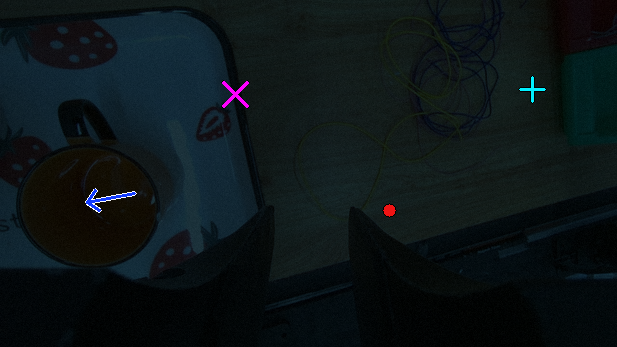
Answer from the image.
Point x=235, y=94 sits 30.9 centimeters from the camera.
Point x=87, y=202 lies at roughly 28.3 centimeters from the camera.
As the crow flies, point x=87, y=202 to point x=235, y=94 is 16.9 centimeters.
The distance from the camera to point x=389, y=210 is 38.9 centimeters.
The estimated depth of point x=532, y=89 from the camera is 42.5 centimeters.
